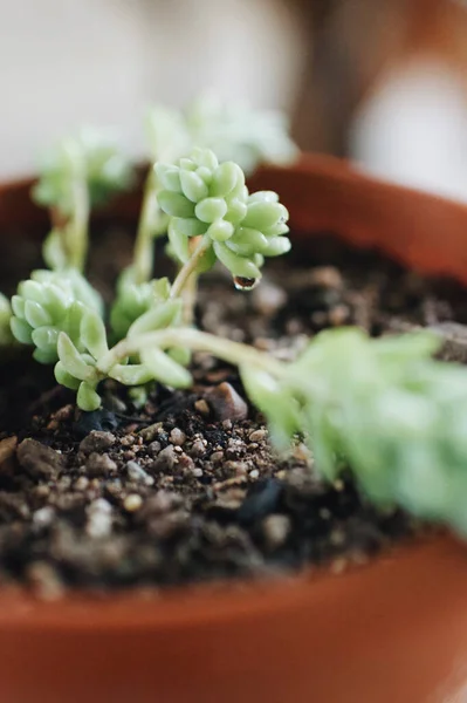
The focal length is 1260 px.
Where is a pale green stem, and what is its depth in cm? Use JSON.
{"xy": [194, 346], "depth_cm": 20.3}
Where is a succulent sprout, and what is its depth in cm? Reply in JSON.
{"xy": [221, 132], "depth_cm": 28.8}
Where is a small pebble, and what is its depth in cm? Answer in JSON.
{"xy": [39, 459], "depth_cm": 22.3}
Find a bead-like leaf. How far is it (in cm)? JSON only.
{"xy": [94, 334], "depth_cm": 22.3}
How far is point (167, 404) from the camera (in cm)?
24.5
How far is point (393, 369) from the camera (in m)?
0.185
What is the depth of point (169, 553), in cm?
19.3
